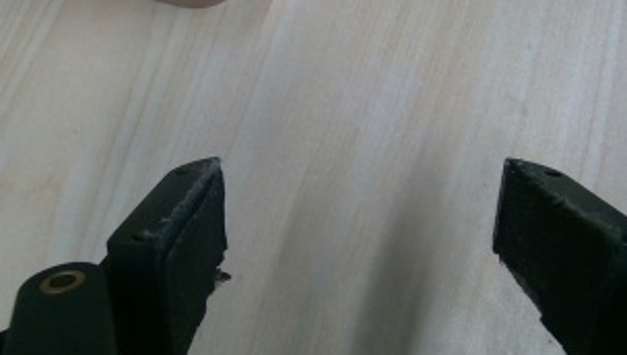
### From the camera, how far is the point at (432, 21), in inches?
5.6 inches from the camera.

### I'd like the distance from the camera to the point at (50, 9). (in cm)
That's 15.2 centimeters.

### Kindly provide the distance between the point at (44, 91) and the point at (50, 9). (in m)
Around 0.030 meters, point to point.

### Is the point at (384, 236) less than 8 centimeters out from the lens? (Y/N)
N

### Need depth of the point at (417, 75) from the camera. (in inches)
5.5 inches or so.

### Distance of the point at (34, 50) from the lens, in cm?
Looks like 15.0 centimeters.

